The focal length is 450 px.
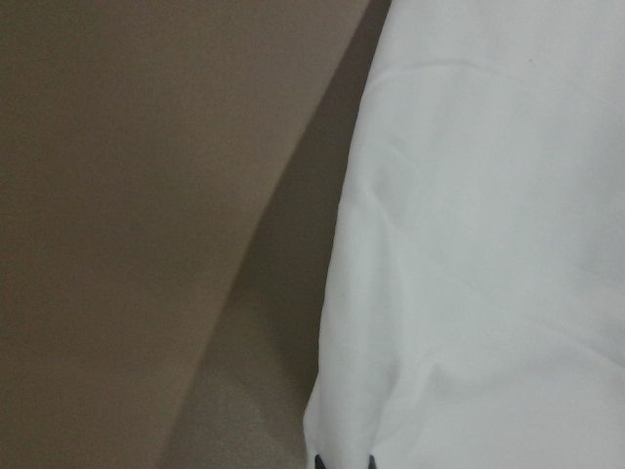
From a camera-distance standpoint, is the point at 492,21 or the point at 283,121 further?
the point at 492,21

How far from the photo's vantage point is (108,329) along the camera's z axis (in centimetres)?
17.4

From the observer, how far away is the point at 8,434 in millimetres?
165

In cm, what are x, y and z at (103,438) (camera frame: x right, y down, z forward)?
(-8.1, 7.7, 17.4)

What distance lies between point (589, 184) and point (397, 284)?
0.395ft

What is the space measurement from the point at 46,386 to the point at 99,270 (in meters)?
0.05

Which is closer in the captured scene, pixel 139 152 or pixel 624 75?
pixel 139 152

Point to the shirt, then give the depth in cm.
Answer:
(488, 195), 21.4 cm

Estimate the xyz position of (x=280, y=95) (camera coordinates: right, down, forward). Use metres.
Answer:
(-0.013, -0.059, 0.190)

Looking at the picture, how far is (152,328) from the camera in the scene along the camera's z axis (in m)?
0.18

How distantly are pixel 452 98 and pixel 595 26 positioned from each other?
0.306ft

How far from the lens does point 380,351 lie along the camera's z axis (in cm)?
18.0

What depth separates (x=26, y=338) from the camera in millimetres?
167

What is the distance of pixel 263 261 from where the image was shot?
18.9cm

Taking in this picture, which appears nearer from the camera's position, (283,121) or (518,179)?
(283,121)

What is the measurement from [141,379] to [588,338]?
0.21m

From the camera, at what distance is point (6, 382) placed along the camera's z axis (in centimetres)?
16.5

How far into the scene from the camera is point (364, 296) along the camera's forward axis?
0.18 m
